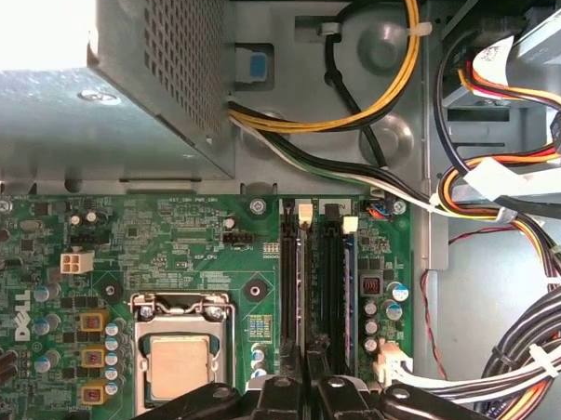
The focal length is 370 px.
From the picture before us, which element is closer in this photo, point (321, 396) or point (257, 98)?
point (321, 396)

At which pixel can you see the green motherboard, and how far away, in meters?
[169,247], 0.189 meters

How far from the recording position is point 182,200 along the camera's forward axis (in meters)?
0.191

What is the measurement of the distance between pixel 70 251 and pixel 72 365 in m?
0.059

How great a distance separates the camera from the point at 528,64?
0.455ft

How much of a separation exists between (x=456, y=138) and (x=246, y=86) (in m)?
0.116

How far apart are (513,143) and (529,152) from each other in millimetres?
72

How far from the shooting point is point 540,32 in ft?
0.400

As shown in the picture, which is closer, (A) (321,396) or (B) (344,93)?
(A) (321,396)

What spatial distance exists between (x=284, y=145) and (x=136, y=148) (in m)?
0.086

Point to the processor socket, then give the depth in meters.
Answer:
[180, 359], 0.182 meters

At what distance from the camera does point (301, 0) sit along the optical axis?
0.667ft

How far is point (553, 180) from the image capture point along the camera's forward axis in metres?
0.107

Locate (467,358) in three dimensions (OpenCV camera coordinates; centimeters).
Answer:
(10.4, 8.3, 20.3)

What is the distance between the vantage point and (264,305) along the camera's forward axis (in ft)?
0.617

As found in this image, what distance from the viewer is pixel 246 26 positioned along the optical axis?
0.202 meters

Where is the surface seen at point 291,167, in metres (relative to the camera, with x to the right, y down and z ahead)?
(0.006, -0.023, 0.199)

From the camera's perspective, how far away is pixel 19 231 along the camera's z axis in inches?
7.46
